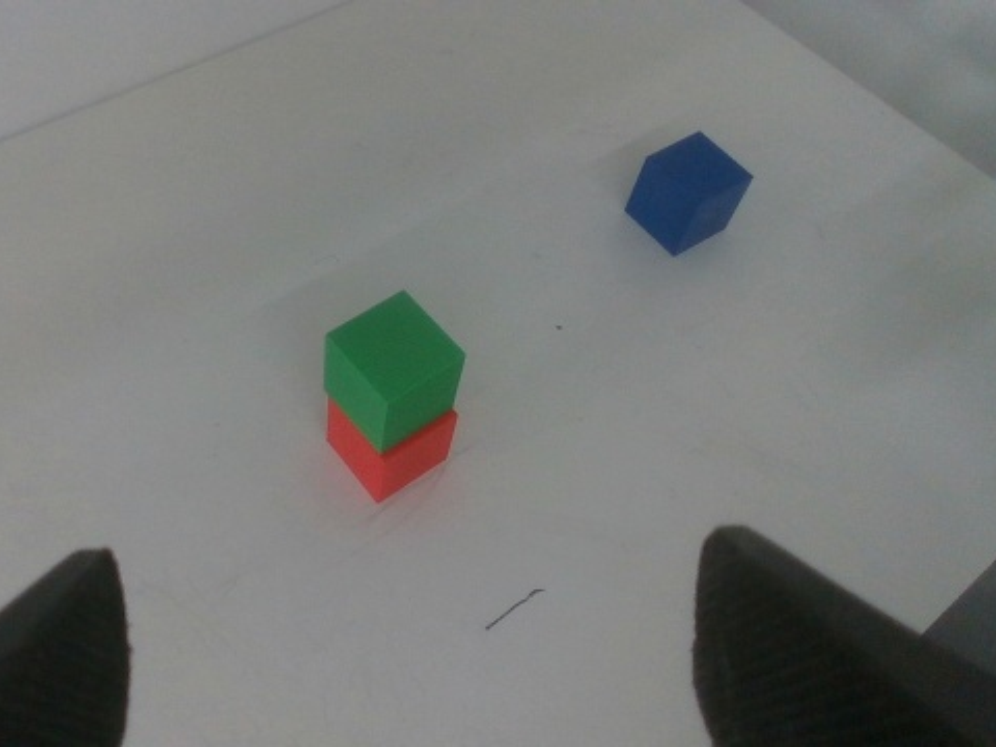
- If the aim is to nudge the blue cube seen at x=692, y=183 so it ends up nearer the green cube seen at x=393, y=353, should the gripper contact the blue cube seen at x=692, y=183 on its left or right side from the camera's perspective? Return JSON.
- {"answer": "right"}
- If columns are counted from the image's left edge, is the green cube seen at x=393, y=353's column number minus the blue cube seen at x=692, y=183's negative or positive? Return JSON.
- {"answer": "negative"}
